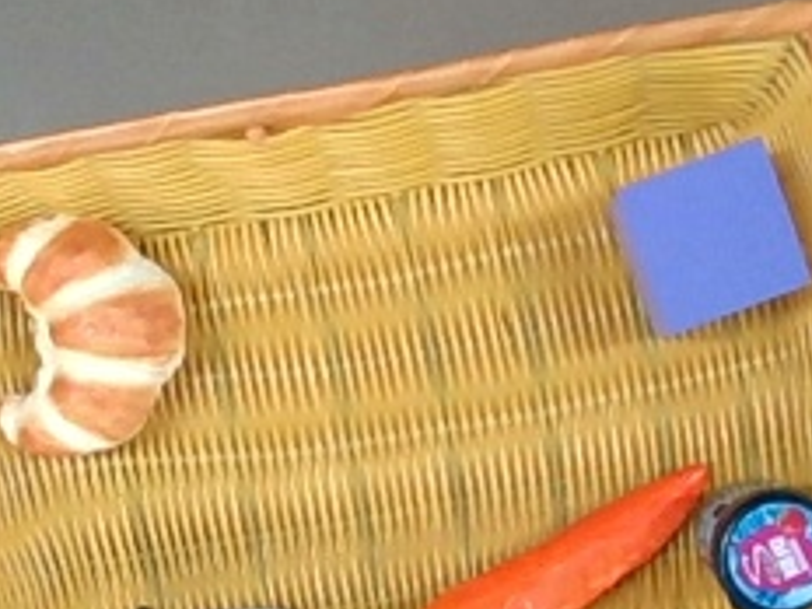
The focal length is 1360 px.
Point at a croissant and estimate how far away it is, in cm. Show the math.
Pixel: (106, 309)
Endpoints: (74, 218), (101, 451)
Size in pixels = sqrt((101 - 74)^2 + (451 - 218)^2) = 235 px
Real size: about 9.5 cm
Depth = focal length * real size / size in pixels = 1360 * 9.5 / 235 = 55.0 cm
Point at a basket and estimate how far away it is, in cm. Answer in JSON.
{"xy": [425, 372], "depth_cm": 58.9}
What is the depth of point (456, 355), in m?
0.589
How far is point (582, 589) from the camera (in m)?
0.565
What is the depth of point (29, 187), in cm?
54.7
